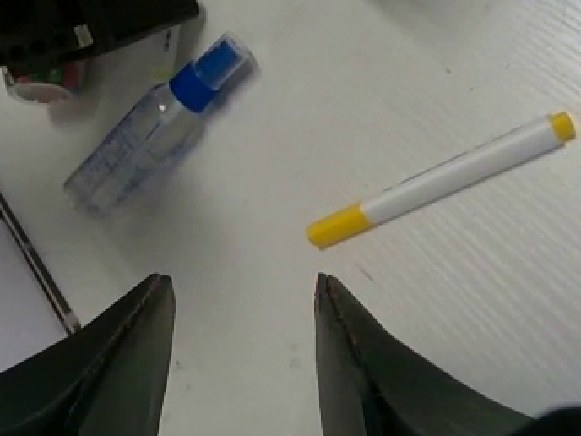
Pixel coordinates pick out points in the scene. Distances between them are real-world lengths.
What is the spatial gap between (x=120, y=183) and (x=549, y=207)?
222 mm

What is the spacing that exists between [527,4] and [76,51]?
0.650 ft

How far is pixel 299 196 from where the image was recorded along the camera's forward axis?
326 mm

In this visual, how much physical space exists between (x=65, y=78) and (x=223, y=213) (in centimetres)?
12.8

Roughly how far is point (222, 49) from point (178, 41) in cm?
5.5

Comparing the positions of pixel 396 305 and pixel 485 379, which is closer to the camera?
pixel 485 379

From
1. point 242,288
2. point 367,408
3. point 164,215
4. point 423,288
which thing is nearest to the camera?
point 367,408

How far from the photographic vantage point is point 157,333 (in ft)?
0.430

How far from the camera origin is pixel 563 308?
259 millimetres

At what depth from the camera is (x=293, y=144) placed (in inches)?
12.99

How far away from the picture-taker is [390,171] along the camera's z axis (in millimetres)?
302

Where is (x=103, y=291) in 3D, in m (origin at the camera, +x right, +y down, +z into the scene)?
(-0.111, 0.044, 0.390)

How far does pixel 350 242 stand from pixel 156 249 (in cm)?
12.1

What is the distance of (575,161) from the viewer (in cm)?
26.1

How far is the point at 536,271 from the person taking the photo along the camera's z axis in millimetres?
265

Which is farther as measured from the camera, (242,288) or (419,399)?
(242,288)

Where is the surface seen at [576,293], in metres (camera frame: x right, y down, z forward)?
(0.110, 0.029, 0.257)

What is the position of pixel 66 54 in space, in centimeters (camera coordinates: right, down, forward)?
(-10.3, -7.5, 30.1)

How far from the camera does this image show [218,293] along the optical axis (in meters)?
0.346

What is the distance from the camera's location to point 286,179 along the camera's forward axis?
1.085 feet

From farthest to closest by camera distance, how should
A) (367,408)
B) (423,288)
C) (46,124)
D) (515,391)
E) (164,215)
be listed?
(46,124)
(164,215)
(423,288)
(515,391)
(367,408)

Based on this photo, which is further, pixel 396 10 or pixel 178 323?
pixel 178 323

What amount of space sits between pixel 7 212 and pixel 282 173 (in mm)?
218
